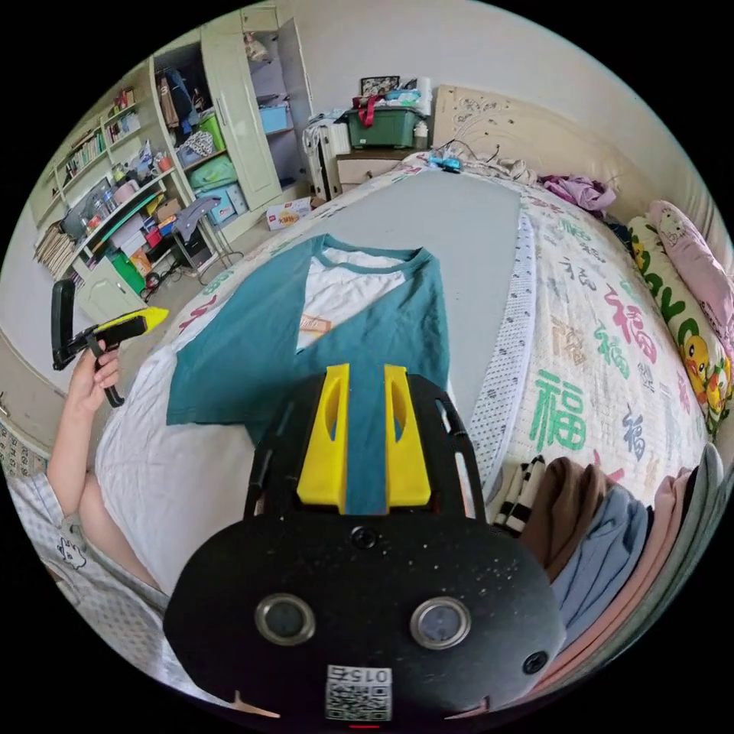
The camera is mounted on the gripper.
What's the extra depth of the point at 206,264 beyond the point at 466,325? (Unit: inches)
48.4
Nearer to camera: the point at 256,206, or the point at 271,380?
point at 271,380
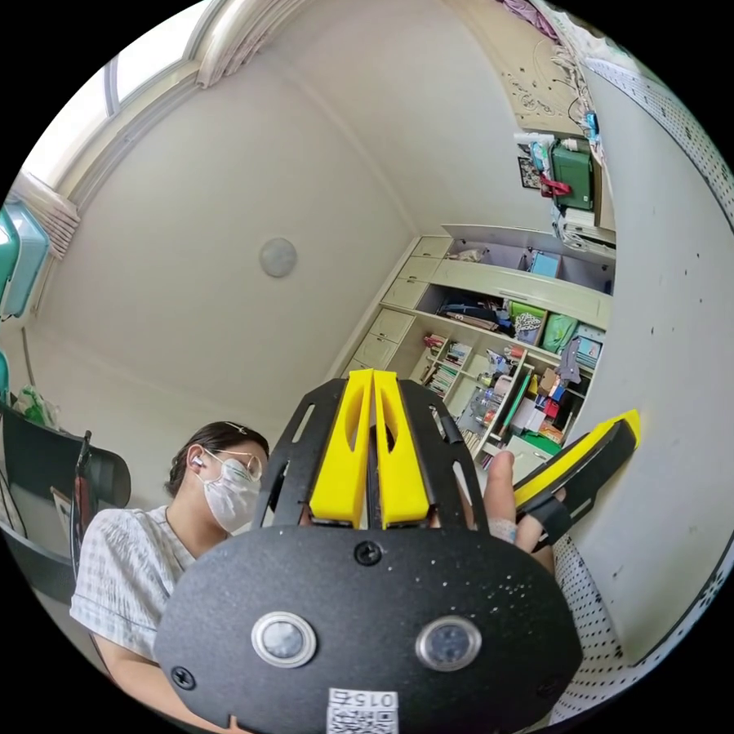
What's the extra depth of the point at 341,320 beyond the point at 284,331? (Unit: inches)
20.9
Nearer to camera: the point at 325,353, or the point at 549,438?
point at 549,438
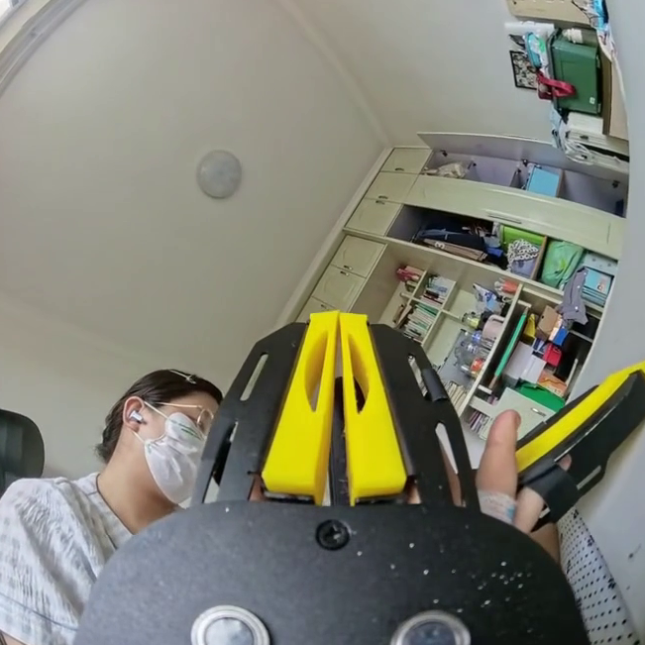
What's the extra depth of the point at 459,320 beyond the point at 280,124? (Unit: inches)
16.2
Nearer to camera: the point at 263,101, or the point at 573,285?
point at 573,285
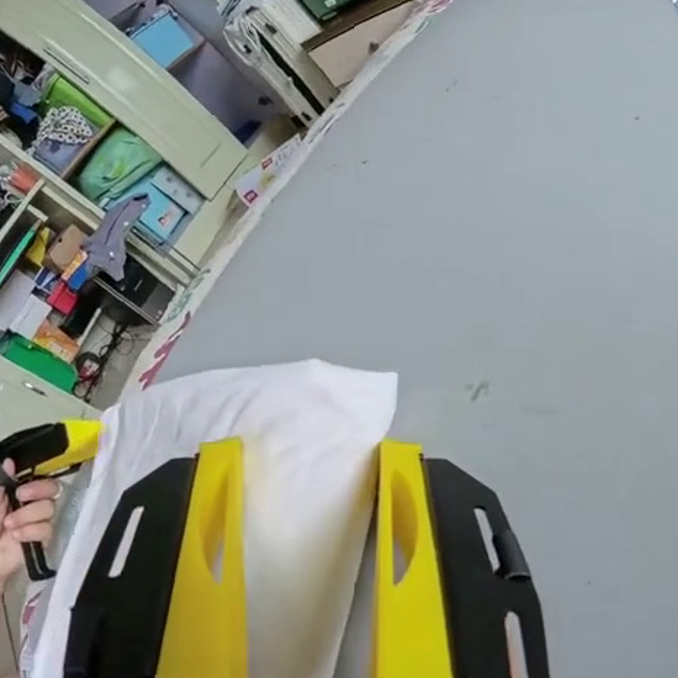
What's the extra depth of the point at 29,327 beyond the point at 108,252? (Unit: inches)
17.2
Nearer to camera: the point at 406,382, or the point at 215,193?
point at 406,382
